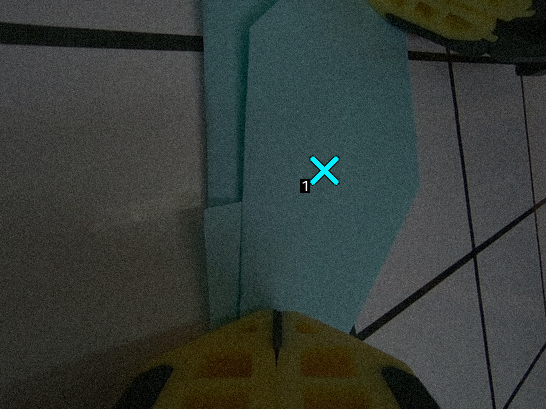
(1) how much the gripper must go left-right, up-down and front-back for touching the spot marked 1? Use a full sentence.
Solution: Seen from the gripper's frame, the fingertips reach the spot marked 1 by moving 1.6 cm to the right, 3.3 cm up and 3.7 cm forward.
